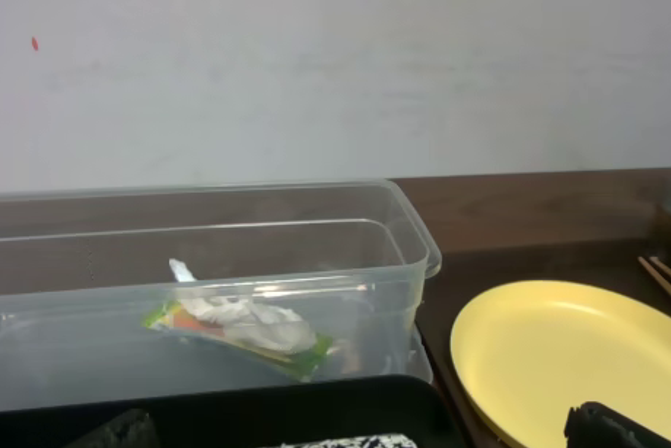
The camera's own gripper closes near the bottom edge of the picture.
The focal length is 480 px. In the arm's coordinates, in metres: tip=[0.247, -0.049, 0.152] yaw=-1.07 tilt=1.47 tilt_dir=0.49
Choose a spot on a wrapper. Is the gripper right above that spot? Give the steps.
Wrapper: pixel (247, 329)
Going straight down, the gripper lands: below the image
Error right in the image: about -0.055 m
Error up in the image: about 0.136 m
Image right, in the arm's axes = (cos(yaw), sin(yaw)) = (cos(-1.07), sin(-1.07)) = (0.480, -0.877)
Image up, in the arm's axes = (-sin(yaw), cos(yaw)) = (0.877, 0.480)
Move = error right * image right + error up * image up = -0.055 * (0.480, -0.877) + 0.136 * (0.877, 0.480) = (0.093, 0.114) m
New position = tip + move = (0.247, -0.049) + (0.093, 0.114) = (0.340, 0.065) m
Distance to move = sqrt(0.093^2 + 0.114^2) = 0.147 m
Lined up (within 0.02 m)? 0.147 >= 0.02, so no
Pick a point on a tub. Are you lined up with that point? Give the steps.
Tub: pixel (409, 240)
Going straight down, the gripper lands: below the image
Error right in the image: about 0.036 m
Error up in the image: about 0.198 m
Image right, in the arm's axes = (cos(yaw), sin(yaw)) = (cos(-1.07), sin(-1.07)) = (0.480, -0.877)
Image up, in the arm's axes = (-sin(yaw), cos(yaw)) = (0.877, 0.480)
Move = error right * image right + error up * image up = 0.036 * (0.480, -0.877) + 0.198 * (0.877, 0.480) = (0.191, 0.063) m
New position = tip + move = (0.247, -0.049) + (0.191, 0.063) = (0.438, 0.014) m
Distance to move = sqrt(0.191^2 + 0.063^2) = 0.201 m
Lined up (within 0.02 m)? 0.201 >= 0.02, so no
